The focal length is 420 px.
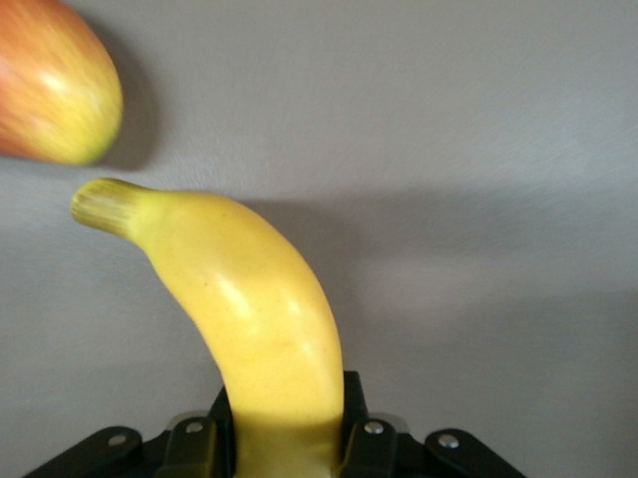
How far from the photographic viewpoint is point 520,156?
185mm

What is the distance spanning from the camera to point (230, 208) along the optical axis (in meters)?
0.13

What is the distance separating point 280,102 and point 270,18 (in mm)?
35

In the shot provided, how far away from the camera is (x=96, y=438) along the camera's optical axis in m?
0.11

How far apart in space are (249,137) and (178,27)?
54mm

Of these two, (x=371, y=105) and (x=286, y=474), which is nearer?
(x=286, y=474)

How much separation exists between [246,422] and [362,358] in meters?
0.08

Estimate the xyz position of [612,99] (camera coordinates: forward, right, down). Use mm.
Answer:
(184, 128, -61)

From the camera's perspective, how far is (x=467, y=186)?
0.608ft

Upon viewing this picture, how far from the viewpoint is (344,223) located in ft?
0.61

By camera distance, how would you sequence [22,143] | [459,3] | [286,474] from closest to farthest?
[286,474] < [22,143] < [459,3]

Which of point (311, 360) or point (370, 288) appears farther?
point (370, 288)

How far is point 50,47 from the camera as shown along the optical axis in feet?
0.45

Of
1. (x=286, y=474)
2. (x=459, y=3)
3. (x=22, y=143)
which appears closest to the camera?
(x=286, y=474)

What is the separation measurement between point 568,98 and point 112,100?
186 mm

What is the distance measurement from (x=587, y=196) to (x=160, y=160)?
0.621 ft

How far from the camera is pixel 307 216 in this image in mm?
185

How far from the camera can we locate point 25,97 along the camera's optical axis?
0.444 feet

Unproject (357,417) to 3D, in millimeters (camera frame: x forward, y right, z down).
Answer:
(126, 12, 54)

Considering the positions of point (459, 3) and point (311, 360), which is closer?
point (311, 360)

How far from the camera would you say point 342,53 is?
0.592 ft

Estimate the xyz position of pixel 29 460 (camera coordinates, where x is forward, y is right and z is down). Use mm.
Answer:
(192, -135, 103)
